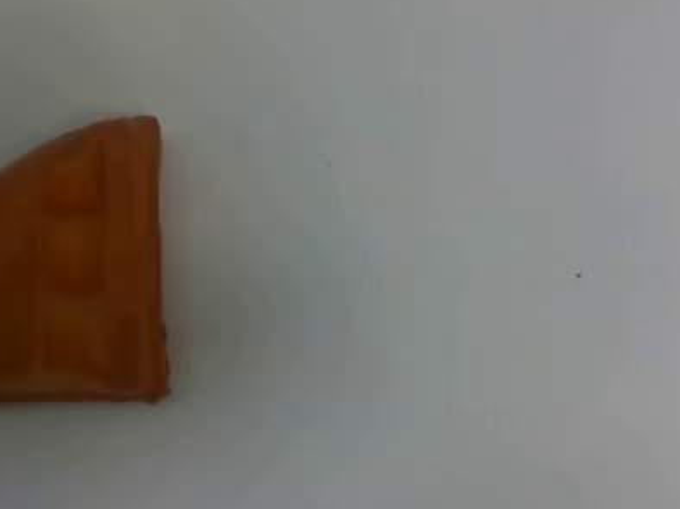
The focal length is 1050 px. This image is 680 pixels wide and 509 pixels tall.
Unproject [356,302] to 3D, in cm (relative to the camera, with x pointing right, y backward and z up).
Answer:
(0.5, -31.8, -1.5)

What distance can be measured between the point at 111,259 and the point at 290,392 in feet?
0.220

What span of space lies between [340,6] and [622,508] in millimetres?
170

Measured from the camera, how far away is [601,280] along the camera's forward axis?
0.309 metres

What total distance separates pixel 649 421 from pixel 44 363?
175mm

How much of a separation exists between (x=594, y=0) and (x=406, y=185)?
0.253 feet

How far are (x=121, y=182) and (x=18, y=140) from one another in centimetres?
5.3

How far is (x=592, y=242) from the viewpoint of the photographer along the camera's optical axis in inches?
12.22

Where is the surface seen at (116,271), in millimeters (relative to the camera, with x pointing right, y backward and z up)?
(-65, -302, -5)

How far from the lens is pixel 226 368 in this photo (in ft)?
1.053

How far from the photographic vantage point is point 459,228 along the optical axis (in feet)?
1.035

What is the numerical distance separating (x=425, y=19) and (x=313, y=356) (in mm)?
108

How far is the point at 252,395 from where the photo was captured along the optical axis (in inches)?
12.57

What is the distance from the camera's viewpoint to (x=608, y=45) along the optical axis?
0.314 metres

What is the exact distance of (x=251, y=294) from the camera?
0.322 meters

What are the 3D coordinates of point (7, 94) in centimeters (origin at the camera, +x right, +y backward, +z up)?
(-10.7, -33.6, 5.1)

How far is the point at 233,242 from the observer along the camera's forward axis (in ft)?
1.062

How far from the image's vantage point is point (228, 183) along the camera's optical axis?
12.81 inches
